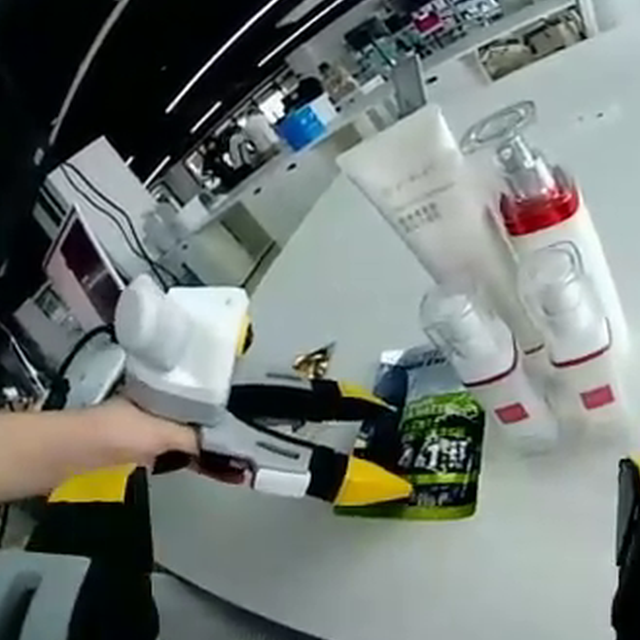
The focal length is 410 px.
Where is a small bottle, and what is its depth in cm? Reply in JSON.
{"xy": [465, 327], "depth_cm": 16.7}
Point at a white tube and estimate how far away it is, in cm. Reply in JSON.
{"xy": [409, 170], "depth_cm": 19.1}
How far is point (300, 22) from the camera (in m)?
4.379
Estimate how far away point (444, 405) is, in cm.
28.7
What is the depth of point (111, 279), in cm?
59.1
